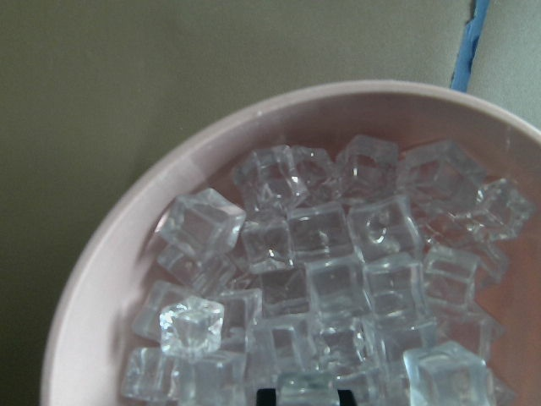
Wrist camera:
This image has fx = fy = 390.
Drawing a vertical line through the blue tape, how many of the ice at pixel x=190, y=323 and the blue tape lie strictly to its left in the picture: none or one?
one
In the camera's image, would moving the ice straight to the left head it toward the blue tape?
no
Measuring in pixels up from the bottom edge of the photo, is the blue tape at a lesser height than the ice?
no
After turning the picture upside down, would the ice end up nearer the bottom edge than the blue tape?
no
